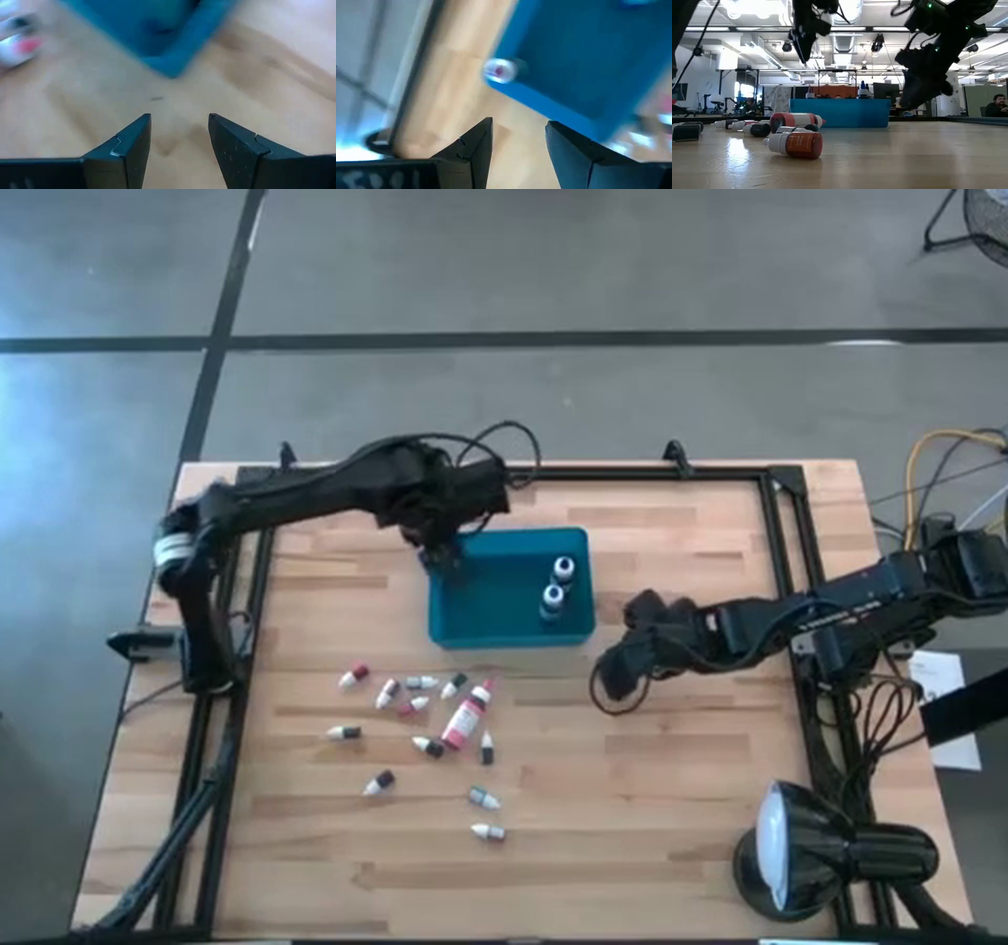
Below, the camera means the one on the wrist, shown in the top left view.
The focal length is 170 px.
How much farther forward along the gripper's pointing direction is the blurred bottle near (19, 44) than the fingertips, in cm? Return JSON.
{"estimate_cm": 10}
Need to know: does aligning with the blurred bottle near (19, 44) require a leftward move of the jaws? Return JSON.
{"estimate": true}
